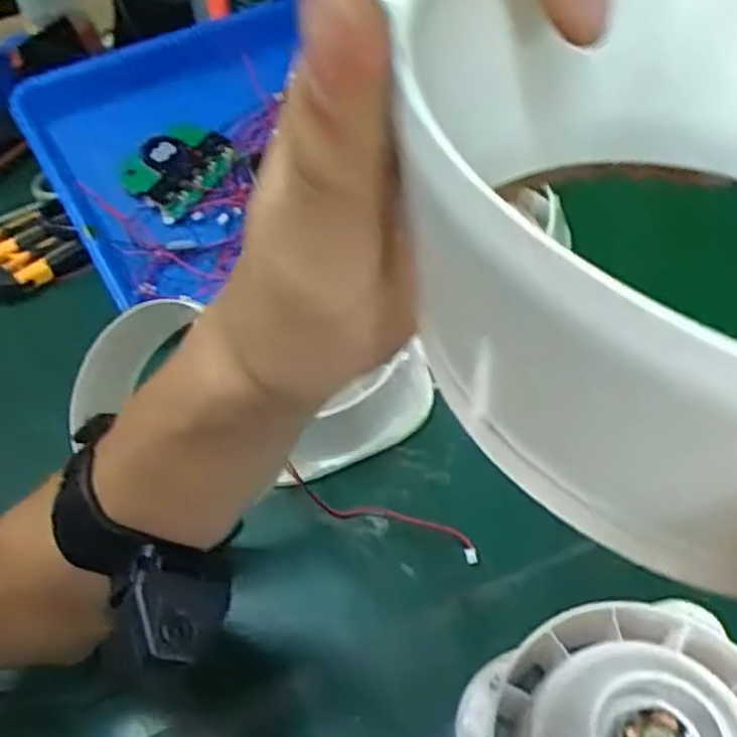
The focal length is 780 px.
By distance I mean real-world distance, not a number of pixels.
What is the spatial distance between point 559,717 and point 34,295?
0.460 metres

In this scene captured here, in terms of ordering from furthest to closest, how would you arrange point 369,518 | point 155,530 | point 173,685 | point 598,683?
1. point 369,518
2. point 173,685
3. point 598,683
4. point 155,530

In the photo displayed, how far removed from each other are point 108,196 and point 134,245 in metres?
0.054

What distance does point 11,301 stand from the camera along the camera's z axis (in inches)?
22.94

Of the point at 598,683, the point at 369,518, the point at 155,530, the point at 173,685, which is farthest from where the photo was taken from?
the point at 369,518

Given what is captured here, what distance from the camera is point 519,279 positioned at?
0.291ft

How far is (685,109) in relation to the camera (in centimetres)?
16.7

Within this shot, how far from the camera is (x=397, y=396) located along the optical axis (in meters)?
0.473

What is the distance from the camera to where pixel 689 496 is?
3.68 inches

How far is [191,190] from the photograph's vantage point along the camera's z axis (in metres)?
0.597

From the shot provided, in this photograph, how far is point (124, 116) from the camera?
0.631 meters

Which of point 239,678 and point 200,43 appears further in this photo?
point 200,43

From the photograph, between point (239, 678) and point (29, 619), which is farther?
point (239, 678)

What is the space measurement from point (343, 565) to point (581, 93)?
31.9cm

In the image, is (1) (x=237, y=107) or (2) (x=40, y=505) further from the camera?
(1) (x=237, y=107)

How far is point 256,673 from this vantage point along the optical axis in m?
0.406

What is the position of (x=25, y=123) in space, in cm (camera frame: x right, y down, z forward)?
(-26.0, -18.6, 59.4)

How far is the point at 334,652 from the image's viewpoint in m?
0.410

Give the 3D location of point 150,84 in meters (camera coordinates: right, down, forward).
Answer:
(-0.176, -0.230, 0.634)

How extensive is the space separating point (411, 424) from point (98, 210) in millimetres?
295

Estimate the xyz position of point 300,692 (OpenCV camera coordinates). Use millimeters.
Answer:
(-35, 168, 406)

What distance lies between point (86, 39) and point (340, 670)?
0.641 meters

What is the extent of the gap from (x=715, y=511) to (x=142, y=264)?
52.5 cm
